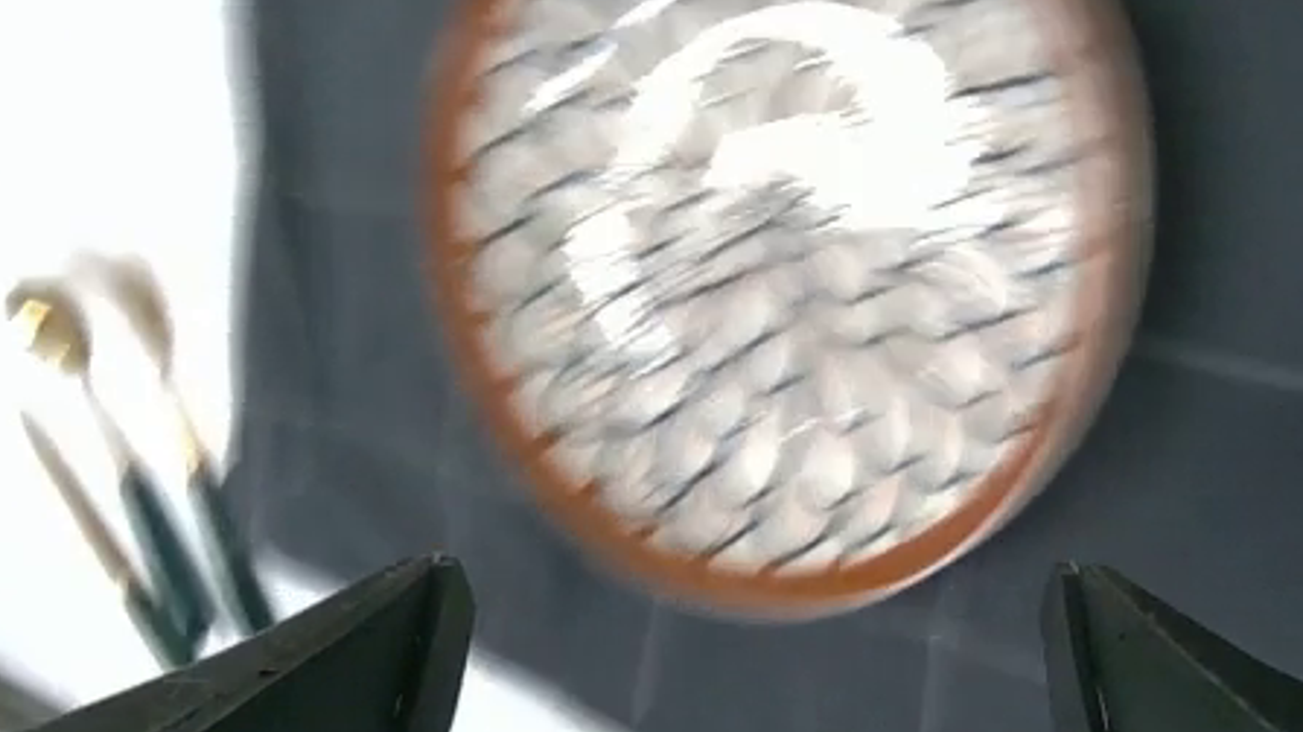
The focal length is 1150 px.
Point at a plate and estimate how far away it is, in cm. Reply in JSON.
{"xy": [791, 202], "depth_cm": 31.3}
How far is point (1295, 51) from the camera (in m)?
0.250
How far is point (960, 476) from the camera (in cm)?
28.6
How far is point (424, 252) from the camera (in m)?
0.392
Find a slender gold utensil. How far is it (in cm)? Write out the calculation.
Location: (48, 319)
Edge pixels: (27, 281), (206, 625)
Span in pixels = √((206 - 27)² + (625 - 281)²) = 388 px
Physical span ≈ 18.3 cm
Depth = focal length · physical span / span in pixels = 1150 · 18.3 / 388 = 54.2 cm
